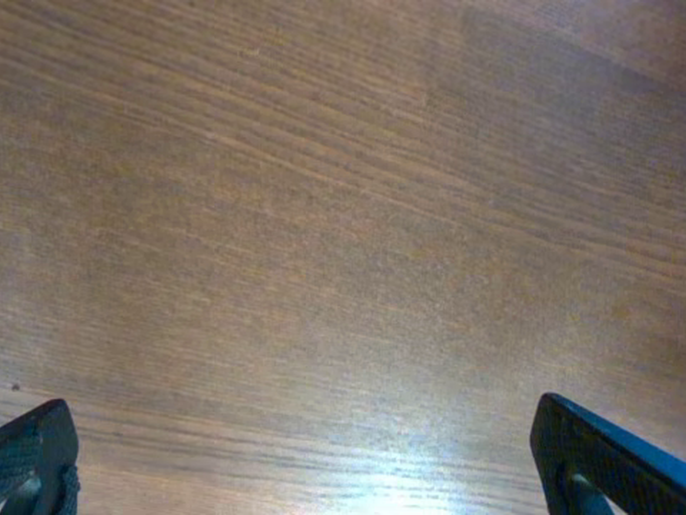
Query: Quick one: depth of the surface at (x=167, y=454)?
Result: 24.1 cm
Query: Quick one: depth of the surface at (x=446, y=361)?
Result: 26.5 cm
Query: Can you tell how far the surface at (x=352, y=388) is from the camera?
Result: 25.6 cm
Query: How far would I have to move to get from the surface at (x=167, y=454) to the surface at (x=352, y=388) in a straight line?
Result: 10.5 cm
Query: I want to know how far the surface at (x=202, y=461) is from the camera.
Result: 24.5 cm
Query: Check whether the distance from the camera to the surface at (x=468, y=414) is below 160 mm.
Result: nope
